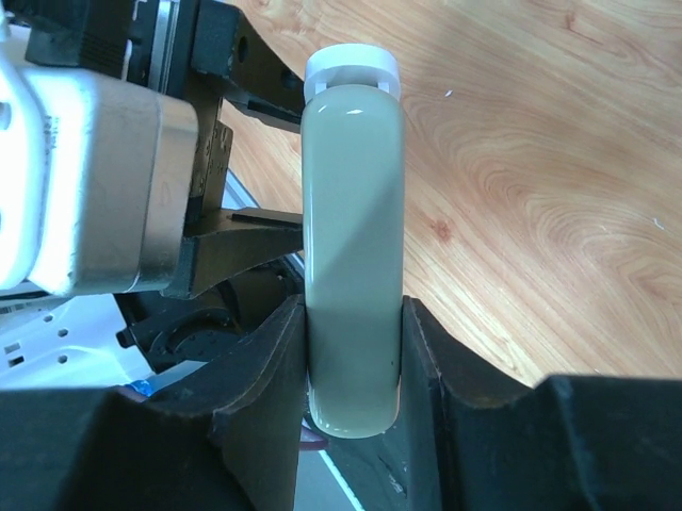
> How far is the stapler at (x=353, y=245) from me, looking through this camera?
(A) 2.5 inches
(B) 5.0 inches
B
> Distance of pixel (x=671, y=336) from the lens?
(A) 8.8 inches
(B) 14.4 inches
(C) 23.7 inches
A
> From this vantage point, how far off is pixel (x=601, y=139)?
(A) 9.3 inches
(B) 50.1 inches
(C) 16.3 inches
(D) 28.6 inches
A
